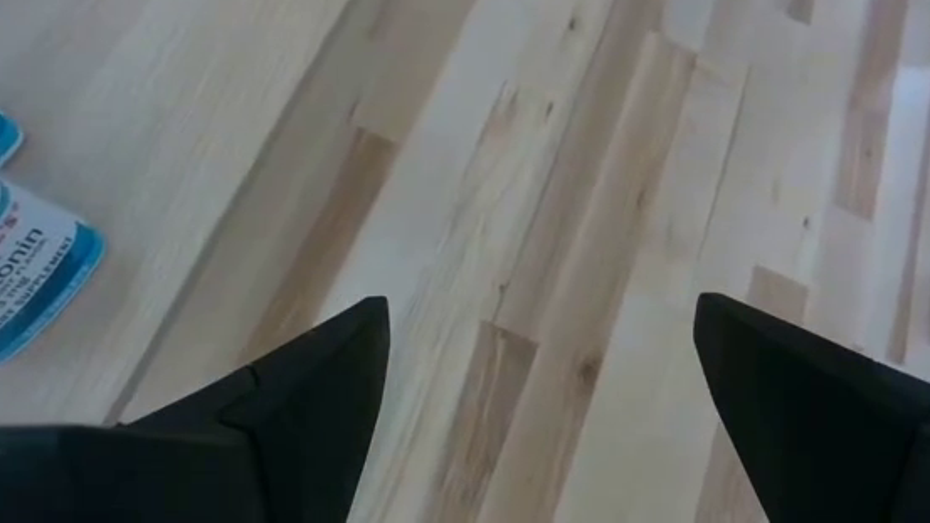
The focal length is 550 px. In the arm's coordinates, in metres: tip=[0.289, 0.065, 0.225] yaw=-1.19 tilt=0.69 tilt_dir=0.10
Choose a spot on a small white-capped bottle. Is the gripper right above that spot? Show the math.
Small white-capped bottle: at (26, 248)
Spot straight below the gripper: (425, 375)
Error right in the image ≈ -0.122 m
Error up in the image ≈ 0.022 m
Image right, in the arm's axes = (cos(yaw), sin(yaw)) = (cos(-1.19), sin(-1.19)) = (0.372, -0.928)
Image up, in the arm's axes = (-sin(yaw), cos(yaw)) = (0.928, 0.372)
Move = error right × image right + error up × image up = -0.122 × (0.372, -0.928) + 0.022 × (0.928, 0.372) = (-0.025, 0.121) m
New position = tip + move = (0.289, 0.065) + (-0.025, 0.121) = (0.264, 0.186) m
Distance to move = √((-0.025)² + 0.121²) = 0.124 m
Lined up (within 0.02 m)? 0.124 ≥ 0.02, so no
